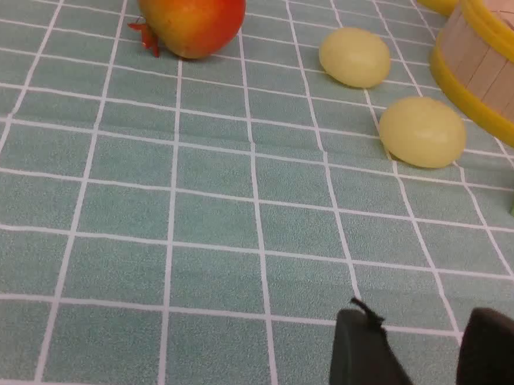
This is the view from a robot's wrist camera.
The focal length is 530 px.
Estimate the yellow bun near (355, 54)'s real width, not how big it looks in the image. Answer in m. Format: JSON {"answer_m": 0.054}
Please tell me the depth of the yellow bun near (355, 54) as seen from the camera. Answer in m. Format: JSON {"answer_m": 0.390}
